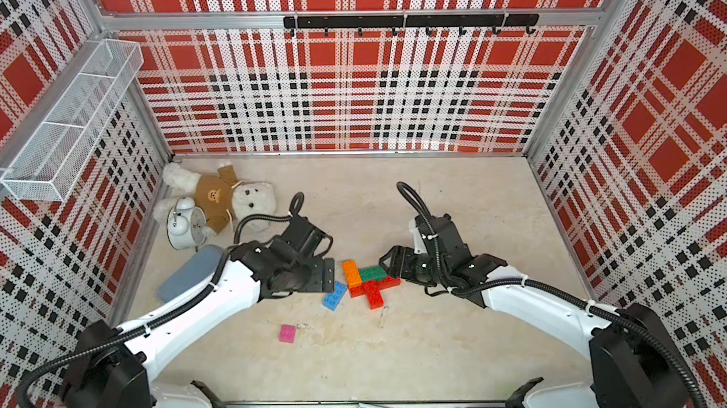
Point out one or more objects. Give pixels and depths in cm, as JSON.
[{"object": "pink small lego brick", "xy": [287, 332], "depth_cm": 86.2}]
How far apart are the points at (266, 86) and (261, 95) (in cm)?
3.7
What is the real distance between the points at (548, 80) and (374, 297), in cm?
77.1
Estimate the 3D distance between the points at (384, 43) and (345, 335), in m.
0.73
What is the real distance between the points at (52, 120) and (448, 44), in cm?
90.5
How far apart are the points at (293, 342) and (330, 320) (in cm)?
9.7
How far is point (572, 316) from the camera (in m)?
0.49
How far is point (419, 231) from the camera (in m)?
0.70
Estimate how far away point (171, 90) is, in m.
1.09
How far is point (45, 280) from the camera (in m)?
0.75
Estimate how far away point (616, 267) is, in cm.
90.7
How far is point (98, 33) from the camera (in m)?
0.91
